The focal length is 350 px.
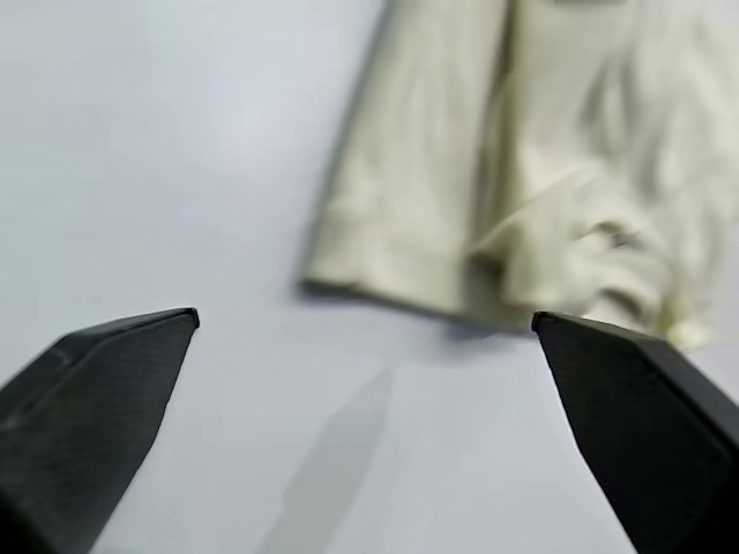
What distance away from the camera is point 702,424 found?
51mm

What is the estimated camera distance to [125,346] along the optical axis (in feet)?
0.229

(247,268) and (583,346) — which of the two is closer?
(583,346)

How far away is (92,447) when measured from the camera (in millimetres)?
62

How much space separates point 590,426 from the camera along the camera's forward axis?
75 mm

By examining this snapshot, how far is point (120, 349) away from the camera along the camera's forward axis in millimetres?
68

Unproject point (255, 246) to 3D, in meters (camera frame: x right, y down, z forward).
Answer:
(-0.041, -0.018, 0.125)

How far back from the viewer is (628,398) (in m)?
0.065

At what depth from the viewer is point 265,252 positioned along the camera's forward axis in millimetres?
126

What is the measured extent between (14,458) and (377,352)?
11.1 centimetres

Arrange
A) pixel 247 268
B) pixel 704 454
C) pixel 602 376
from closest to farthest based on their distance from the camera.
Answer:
1. pixel 704 454
2. pixel 602 376
3. pixel 247 268

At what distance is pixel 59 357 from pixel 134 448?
0.026m

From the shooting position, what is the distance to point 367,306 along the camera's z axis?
0.141 metres

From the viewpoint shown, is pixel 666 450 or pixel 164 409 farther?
pixel 164 409

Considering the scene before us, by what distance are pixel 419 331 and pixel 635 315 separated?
0.149 meters

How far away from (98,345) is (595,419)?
0.323ft

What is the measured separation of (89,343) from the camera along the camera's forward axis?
2.48 inches

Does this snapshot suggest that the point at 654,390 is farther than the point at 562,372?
No

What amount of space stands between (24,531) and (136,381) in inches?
1.18

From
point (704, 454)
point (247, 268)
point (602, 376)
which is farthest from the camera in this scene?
point (247, 268)

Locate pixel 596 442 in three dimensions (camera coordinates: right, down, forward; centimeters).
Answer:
(4.7, 3.1, 7.4)

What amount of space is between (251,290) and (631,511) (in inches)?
4.49

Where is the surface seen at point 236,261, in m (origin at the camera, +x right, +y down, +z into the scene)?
(-0.046, -0.012, 0.121)
